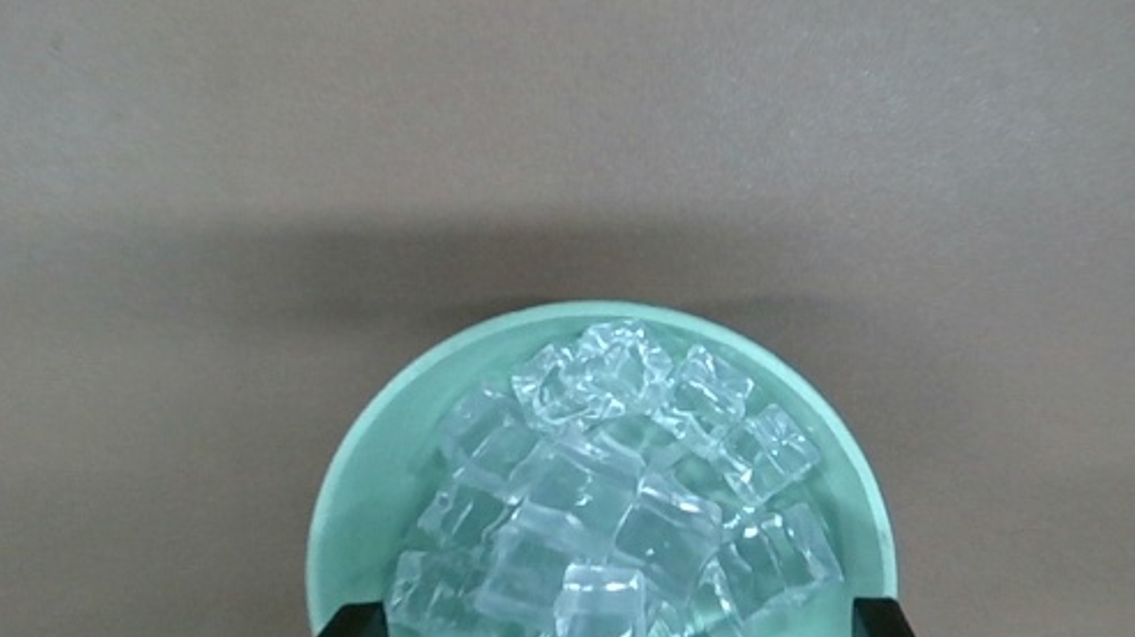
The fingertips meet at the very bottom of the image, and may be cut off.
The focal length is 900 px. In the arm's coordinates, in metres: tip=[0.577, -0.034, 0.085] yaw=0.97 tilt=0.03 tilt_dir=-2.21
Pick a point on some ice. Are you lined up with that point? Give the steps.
Ice: pixel (607, 520)
Where the gripper would land: (639, 513)
Offset right in the picture ≈ -0.008 m
Offset up in the picture ≈ -0.002 m
Picture right, in the arm's axes = (cos(yaw), sin(yaw)) = (cos(0.97), sin(0.97)) = (0.565, 0.825)
Picture up, in the arm's axes = (-sin(yaw), cos(yaw)) = (-0.825, 0.565)
Move = offset right * picture right + offset up * picture up = -0.008 * (0.565, 0.825) + (-0.002) * (-0.825, 0.565) = (-0.003, -0.008) m
Target = tip + move = (0.577, -0.034) + (-0.003, -0.008) = (0.574, -0.042) m
Length of the move = sqrt((-0.003)^2 + (-0.008)^2) = 0.009 m
Lined up (within 0.02 m)? 0.009 < 0.02, so yes
